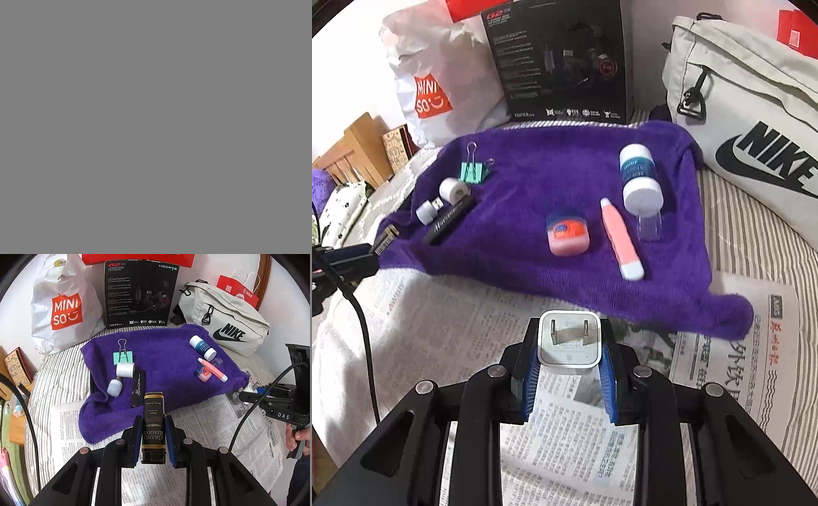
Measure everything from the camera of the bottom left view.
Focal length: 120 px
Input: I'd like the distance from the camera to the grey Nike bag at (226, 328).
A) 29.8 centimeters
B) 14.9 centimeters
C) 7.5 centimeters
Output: A
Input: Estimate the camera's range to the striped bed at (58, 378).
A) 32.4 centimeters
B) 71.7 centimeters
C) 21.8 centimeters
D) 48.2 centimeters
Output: C
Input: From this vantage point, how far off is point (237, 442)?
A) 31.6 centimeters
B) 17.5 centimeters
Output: B
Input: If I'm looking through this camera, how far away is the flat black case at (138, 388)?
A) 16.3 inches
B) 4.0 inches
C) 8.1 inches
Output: C
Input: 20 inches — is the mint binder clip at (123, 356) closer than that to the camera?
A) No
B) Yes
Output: B
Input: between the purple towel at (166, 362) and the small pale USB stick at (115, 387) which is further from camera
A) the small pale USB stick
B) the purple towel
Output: B
